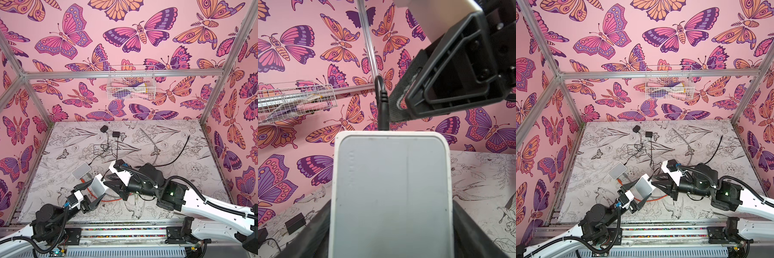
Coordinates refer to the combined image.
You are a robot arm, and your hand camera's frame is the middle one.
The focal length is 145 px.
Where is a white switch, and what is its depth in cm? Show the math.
Position in the image: (392, 178)
Endpoints: (332, 194), (451, 194)
Apparent size = 451 - 332 = 119 px
Actual size ≈ 7.1 cm
Depth = focal length × actual size / apparent size = 145 × 7.1 / 119 = 8.7 cm
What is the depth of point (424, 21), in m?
0.14
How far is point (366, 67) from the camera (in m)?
0.94
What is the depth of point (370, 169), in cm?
8.7
